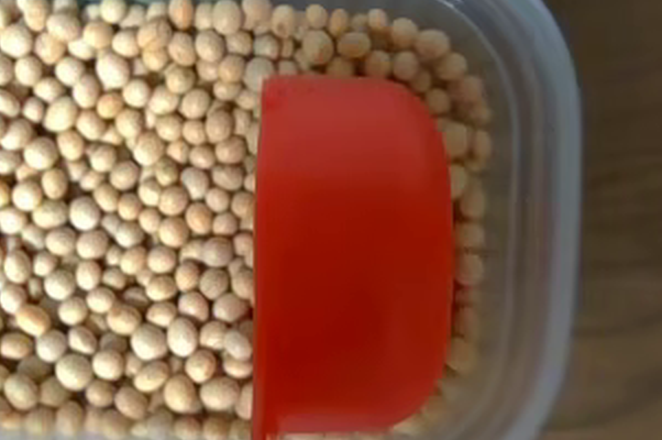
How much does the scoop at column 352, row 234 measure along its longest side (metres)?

0.054 m.

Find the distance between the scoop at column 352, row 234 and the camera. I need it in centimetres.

9.8 cm.

